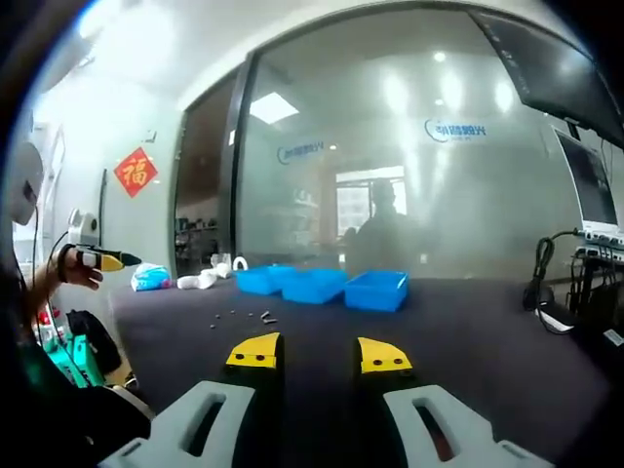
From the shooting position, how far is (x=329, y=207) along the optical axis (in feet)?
2.565

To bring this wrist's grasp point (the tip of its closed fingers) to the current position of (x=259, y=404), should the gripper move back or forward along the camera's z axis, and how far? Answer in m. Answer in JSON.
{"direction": "back", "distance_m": 0.081}

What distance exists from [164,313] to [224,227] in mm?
735

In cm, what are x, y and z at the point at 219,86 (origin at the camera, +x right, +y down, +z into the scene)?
(-85.9, -127.8, 119.8)

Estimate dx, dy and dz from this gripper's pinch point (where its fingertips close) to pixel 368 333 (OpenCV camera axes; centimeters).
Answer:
(5.8, 9.1, 16.6)

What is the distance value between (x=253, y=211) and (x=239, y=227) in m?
0.130

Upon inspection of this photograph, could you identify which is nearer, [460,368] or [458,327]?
[460,368]

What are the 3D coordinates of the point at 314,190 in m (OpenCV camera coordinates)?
(-0.036, -0.197, 0.808)

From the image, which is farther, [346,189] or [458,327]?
[346,189]

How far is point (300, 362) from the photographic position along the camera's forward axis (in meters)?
0.222

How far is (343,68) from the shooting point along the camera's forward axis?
718 millimetres

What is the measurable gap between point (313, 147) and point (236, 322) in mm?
722

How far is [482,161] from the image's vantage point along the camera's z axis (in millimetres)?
515

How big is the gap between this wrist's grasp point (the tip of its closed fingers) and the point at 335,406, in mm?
97

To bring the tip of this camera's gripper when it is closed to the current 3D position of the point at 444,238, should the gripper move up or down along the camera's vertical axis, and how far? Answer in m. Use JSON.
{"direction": "up", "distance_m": 0.061}

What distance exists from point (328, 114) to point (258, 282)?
0.716m

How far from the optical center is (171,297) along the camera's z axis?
42.4 centimetres

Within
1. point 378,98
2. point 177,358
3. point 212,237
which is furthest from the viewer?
point 212,237

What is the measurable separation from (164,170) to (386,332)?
1.982 meters

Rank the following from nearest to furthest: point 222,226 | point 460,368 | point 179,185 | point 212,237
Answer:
point 460,368
point 222,226
point 212,237
point 179,185

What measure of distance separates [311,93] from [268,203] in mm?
573

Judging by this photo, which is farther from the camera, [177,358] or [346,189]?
[346,189]

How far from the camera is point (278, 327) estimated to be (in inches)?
12.75

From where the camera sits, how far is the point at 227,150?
0.988 m

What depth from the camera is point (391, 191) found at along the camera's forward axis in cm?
67.3

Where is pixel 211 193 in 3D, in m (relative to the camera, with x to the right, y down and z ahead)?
(-0.764, -0.318, 1.236)

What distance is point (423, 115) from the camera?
59.5 centimetres
